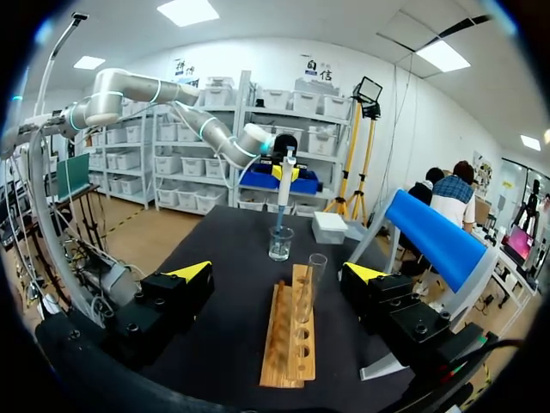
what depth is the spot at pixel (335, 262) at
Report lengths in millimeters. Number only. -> 506
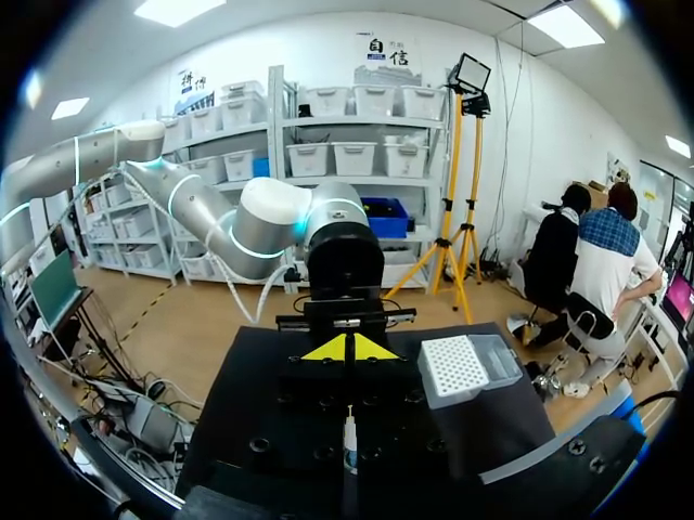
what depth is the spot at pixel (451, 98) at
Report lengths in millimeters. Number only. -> 1145
